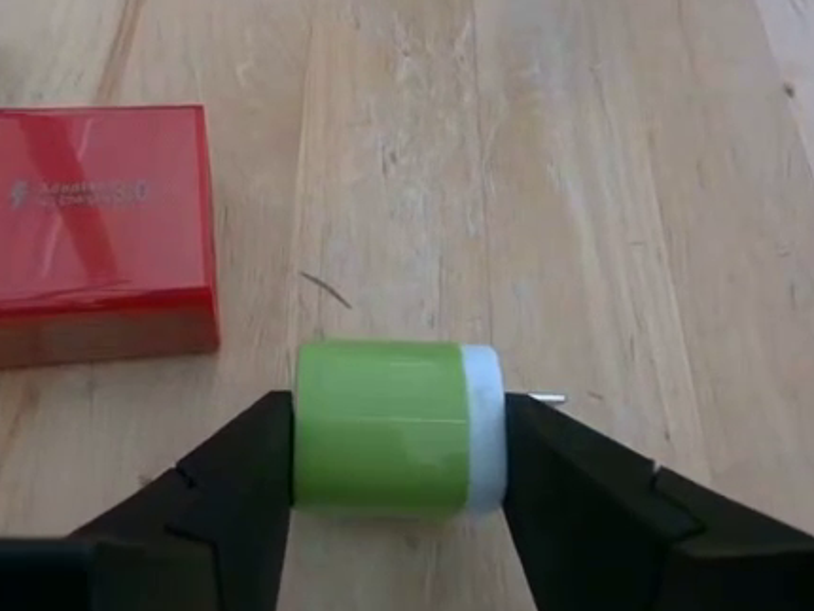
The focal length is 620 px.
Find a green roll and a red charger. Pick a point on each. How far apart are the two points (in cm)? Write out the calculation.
Green roll: pixel (398, 449), depth ≈ 9.9 cm
Red charger: pixel (50, 250), depth ≈ 10.5 cm
Difference across the image ≈ 6.8 cm
Depth difference = 10.5 - 9.9 = 0.6 cm
Total distance = √(difference across the image² + depth difference²) = √(6.8² + 0.6²) = 6.8 cm
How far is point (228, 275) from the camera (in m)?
0.135
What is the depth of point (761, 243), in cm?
15.4
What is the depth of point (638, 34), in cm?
18.0
